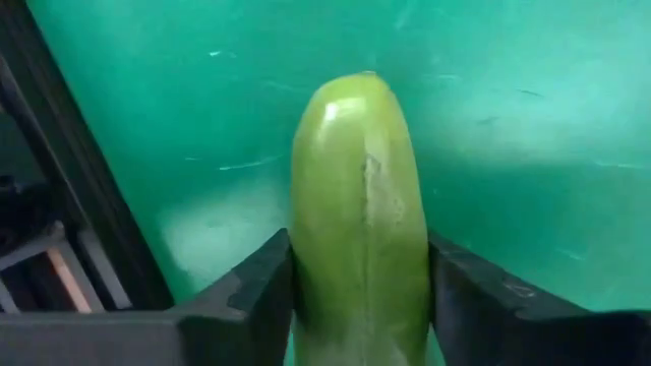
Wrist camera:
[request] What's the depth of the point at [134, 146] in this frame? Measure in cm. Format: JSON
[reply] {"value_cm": 13.1}
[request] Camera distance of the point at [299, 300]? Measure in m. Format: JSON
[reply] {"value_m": 0.092}
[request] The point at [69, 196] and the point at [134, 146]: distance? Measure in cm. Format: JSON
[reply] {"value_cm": 2.8}
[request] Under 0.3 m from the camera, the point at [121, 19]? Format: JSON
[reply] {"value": true}
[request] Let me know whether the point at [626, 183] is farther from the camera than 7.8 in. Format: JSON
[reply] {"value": false}
